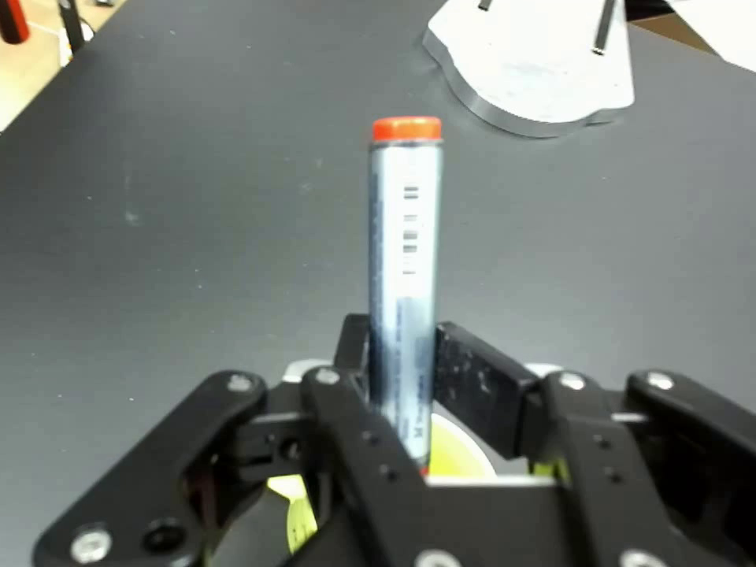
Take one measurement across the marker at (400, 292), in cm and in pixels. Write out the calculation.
True size: about 1.7 cm
Opposite edges: (369, 292), (434, 294)
Size in pixels = sqrt((434 - 369)^2 + (294 - 292)^2) = 65 px
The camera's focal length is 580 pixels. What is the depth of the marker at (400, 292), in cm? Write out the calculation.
Distance = focal length * true size / size in pixels = 580 * 1.7 / 65 = 15.2 cm
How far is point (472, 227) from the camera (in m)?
0.439
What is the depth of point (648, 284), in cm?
43.8
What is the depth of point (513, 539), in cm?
8.4
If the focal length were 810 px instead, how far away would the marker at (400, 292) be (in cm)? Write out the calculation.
Distance = focal length * true size / size in pixels = 810 * 1.7 / 65 = 21.2 cm
